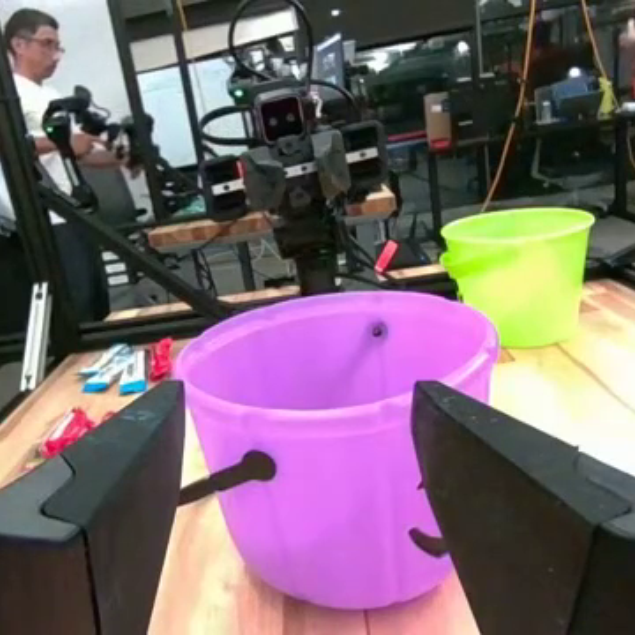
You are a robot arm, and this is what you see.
Q: How much lateral travel brings the tool tip in line with the purple bucket at pixel (334, 440) in m?
A: The left-right offset of the purple bucket at pixel (334, 440) with respect to the end effector is 0.021 m right.
Q: Looking down the gripper's axis, how far ahead of the tips is the purple bucket at pixel (334, 440) in m?
A: Looking down the gripper's axis, the fingertips are behind the purple bucket at pixel (334, 440) by 0.113 m.
Q: Find the gripper-frame vertical offset from the pointing axis to the purple bucket at pixel (334, 440). Measure in m.
A: Aligning the fingers with the purple bucket at pixel (334, 440), as seen in the wrist camera, takes a vertical move of 0.080 m down.
